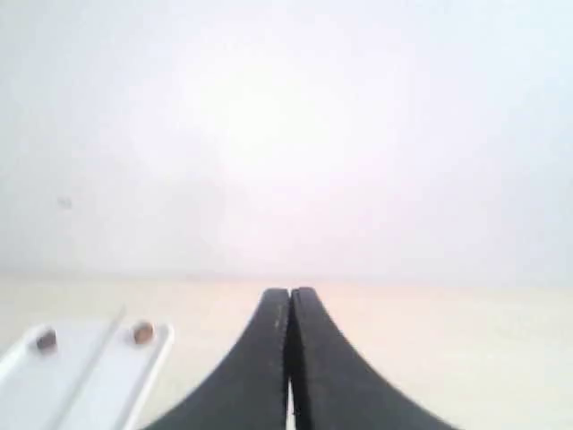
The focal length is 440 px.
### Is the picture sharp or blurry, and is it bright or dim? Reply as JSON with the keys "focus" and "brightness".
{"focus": "blurry", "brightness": "bright"}

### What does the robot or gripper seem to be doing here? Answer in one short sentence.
It seems to be getting ready to handle the small brown items, though the exact task isn't clear.

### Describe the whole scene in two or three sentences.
A pale tabletop stands in front of a plain white wall. At the lower left is a flat white tray-like item with two small brown lumps and a thin greyish line running along it. The dark tips of a gripper point up from the bottom centre.

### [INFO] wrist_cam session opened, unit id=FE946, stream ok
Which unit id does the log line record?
The unit id recorded is FE946.

### Order the spot at column 94, row 357 and the point at column 249, row 216 by distance to the camera: which is closest?
the spot at column 94, row 357

